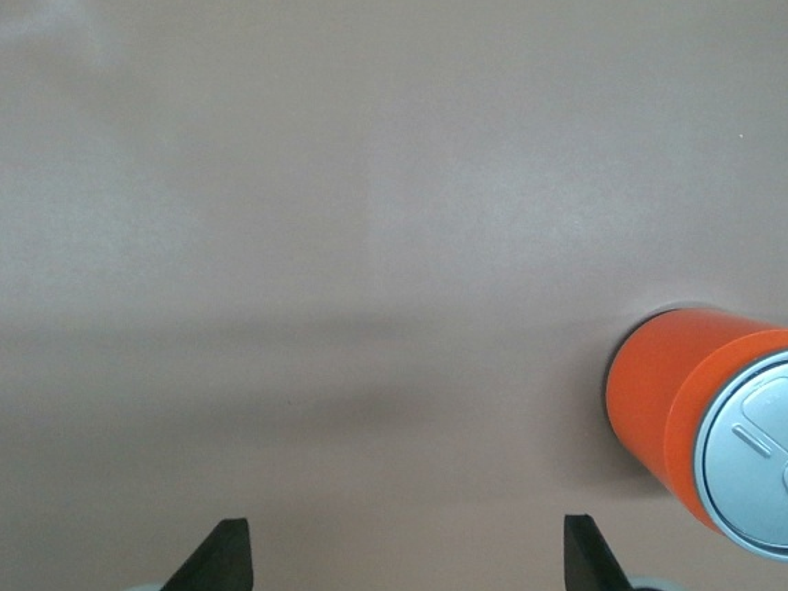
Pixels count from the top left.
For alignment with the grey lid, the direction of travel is right.
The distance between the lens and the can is 38 cm.
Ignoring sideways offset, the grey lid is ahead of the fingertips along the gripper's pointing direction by 21 cm.
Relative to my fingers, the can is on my right.
